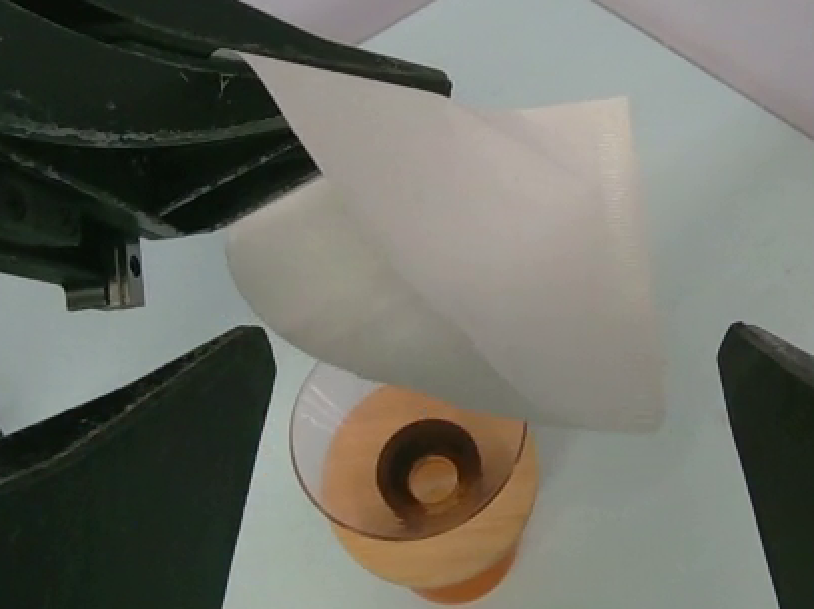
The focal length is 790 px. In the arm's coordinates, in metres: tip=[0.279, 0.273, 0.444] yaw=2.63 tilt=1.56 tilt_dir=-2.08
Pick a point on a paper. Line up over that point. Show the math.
Paper: pixel (462, 257)
Spot straight below the gripper: (504, 408)
Gap right in the image ≈ -0.008 m
Gap up in the image ≈ 0.027 m
Image right, in the arm's axes = (cos(yaw), sin(yaw)) = (cos(2.63), sin(2.63)) = (-0.872, 0.490)
Image up, in the arm's axes = (-sin(yaw), cos(yaw)) = (-0.490, -0.872)
Move = gap right · image right + gap up · image up = -0.008 · (-0.872, 0.490) + 0.027 · (-0.490, -0.872) = (-0.006, -0.027) m
Goal = tip + move = (0.279, 0.273) + (-0.006, -0.027) = (0.273, 0.246) m
Distance to move = √((-0.006)² + (-0.027)²) = 0.028 m
Lined up already (within 0.02 m)? 0.028 ≥ 0.02, so no
